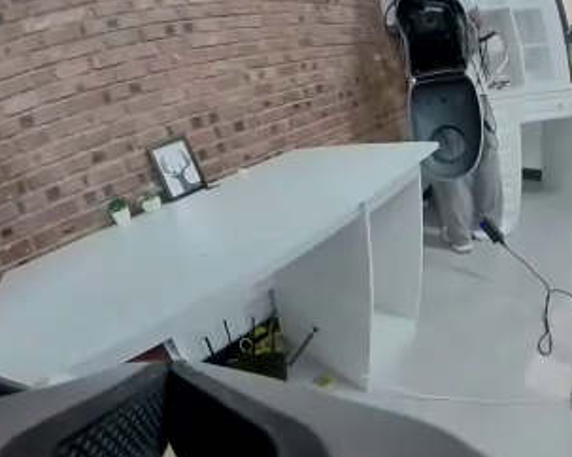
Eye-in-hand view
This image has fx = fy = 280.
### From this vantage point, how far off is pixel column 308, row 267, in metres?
0.959

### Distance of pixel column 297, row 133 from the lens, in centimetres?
131.3

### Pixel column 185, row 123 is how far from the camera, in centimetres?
92.3

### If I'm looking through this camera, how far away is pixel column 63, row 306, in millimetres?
367

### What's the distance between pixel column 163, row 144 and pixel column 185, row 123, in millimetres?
121

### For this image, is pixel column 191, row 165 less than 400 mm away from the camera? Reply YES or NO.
NO

